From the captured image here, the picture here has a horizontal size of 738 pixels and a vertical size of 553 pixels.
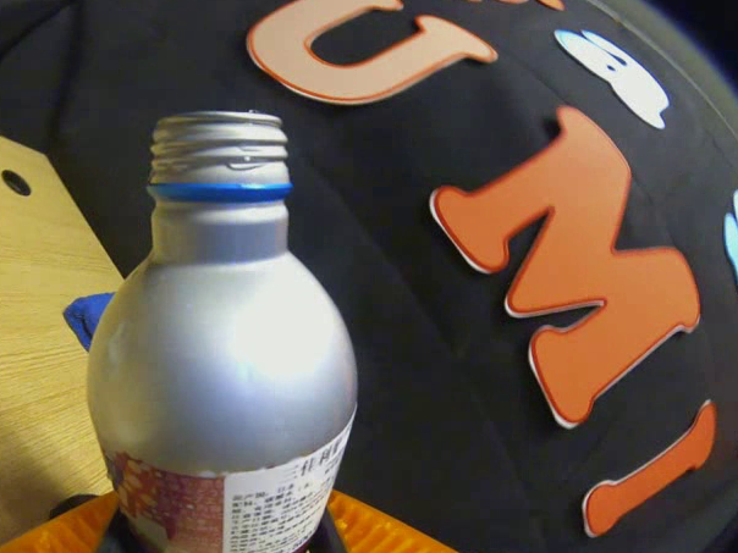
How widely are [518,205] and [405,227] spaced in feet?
0.46

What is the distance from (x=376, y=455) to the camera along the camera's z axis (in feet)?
1.35

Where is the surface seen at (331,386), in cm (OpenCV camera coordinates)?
(-0.7, 2.6, 7.8)

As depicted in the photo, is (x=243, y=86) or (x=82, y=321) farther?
(x=243, y=86)

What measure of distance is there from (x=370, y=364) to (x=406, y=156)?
262mm

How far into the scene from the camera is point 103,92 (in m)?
0.44

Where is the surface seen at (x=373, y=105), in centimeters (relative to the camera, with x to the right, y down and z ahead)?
(2.3, -23.1, 43.8)

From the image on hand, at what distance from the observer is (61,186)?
0.46 meters

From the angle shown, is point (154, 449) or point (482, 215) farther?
point (482, 215)

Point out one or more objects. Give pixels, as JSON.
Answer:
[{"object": "silver water bottle", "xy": [222, 363]}]

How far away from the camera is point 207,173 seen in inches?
2.76

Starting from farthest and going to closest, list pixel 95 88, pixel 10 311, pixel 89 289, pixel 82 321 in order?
pixel 95 88
pixel 89 289
pixel 82 321
pixel 10 311

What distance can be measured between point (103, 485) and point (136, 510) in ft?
0.64

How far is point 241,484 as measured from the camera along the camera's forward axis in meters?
0.07

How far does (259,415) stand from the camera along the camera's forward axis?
66 millimetres

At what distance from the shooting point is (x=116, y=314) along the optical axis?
68 mm

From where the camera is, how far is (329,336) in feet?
0.27

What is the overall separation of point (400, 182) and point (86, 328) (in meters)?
0.37
